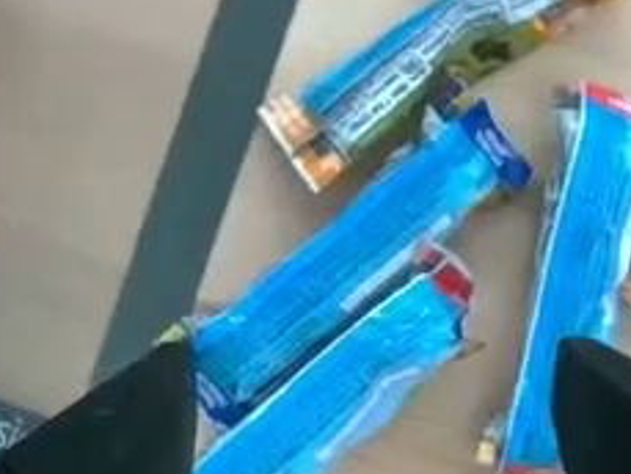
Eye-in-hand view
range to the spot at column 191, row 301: 30.9 centimeters.
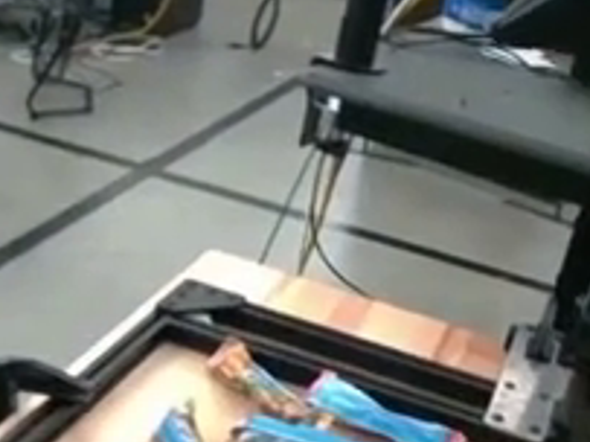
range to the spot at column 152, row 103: 398.3 centimeters.
